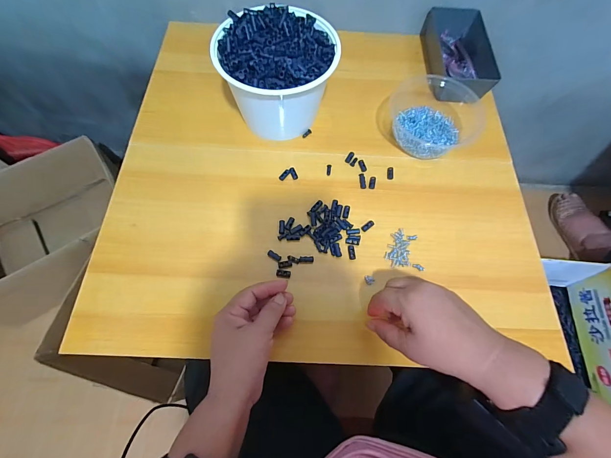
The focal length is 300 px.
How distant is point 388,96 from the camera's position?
1.690ft

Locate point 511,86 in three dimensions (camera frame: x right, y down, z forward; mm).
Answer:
(471, -325, 687)

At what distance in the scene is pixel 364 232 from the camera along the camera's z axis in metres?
0.415

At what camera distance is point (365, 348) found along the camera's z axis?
358 millimetres

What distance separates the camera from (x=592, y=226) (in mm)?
890

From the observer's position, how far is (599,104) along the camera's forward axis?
71.8 cm

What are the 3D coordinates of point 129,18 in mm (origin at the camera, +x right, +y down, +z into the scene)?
(-341, -406, 581)

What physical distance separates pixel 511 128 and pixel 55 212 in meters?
1.329

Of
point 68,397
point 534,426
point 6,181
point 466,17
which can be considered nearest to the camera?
point 534,426

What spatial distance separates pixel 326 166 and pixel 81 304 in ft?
1.213

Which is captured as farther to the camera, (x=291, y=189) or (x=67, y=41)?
(x=67, y=41)

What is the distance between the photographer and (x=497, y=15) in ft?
1.807

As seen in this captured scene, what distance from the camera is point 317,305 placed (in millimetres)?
376

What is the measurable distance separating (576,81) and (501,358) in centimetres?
76.5

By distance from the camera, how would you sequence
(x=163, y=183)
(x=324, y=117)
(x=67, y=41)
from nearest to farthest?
(x=163, y=183) → (x=324, y=117) → (x=67, y=41)

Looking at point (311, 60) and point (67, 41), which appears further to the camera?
point (67, 41)

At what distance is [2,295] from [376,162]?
0.897m

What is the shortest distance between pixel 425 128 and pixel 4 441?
118.6cm

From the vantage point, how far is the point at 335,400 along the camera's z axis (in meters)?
0.730

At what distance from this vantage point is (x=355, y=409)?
72.5 centimetres

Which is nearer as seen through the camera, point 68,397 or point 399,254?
point 399,254

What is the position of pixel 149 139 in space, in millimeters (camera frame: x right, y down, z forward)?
(-244, -139, 469)

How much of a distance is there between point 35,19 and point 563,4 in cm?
100.5
